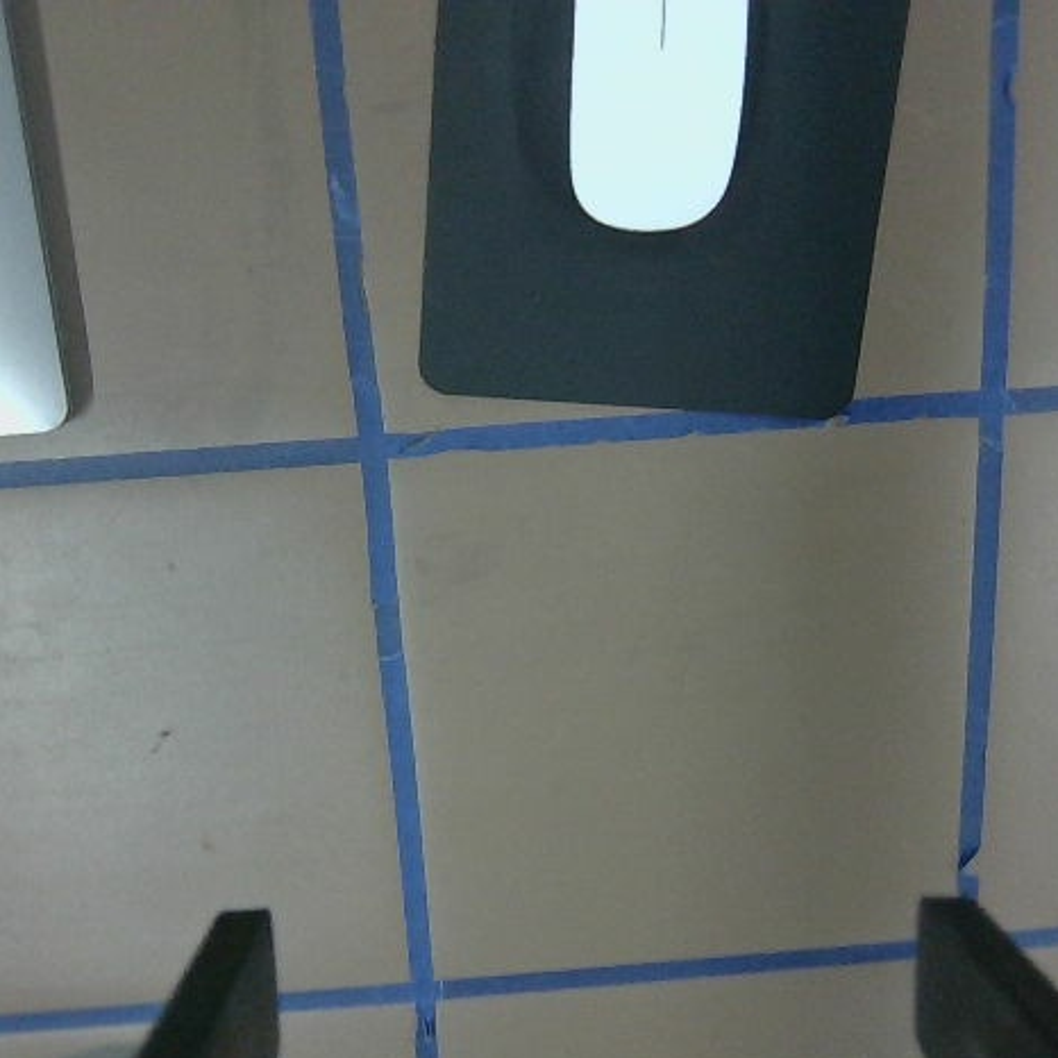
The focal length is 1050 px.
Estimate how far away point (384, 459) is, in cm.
39.6
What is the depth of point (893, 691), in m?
0.431
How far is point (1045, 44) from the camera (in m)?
0.367
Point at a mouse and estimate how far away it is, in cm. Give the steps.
Position in the image: (659, 66)
Endpoints: (571, 115), (741, 115)
Apparent size = 741 - 571 = 170 px
Actual size ≈ 5.8 cm
Depth = focal length × actual size / apparent size = 1050 × 5.8 / 170 = 35.8 cm
